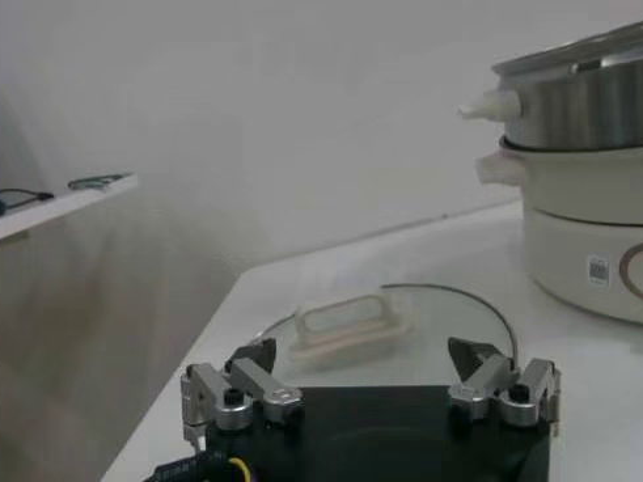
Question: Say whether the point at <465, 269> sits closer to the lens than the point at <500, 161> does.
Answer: No.

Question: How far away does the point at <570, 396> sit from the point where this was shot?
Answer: 0.285 metres.

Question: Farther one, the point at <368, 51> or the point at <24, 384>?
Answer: The point at <24, 384>.

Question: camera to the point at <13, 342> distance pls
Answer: 0.906 metres.

